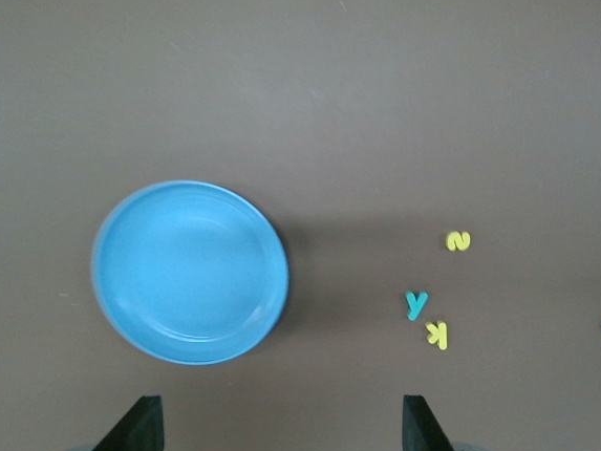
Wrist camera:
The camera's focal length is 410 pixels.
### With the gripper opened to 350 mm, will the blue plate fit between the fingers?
Yes

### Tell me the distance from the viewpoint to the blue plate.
435 mm

